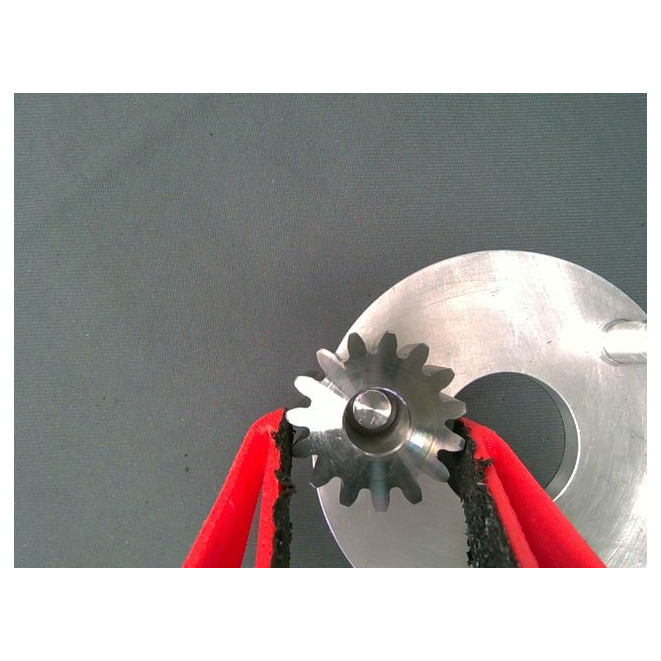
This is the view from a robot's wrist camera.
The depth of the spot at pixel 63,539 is 135 mm.
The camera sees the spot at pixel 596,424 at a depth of 132 mm.
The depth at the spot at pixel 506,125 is 144 mm.
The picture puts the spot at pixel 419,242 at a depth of 141 mm.
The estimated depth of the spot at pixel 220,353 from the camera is 138 mm.
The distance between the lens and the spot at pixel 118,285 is 138 mm.
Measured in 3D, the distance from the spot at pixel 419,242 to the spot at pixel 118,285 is 110 mm.
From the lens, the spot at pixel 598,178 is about 144 mm away.
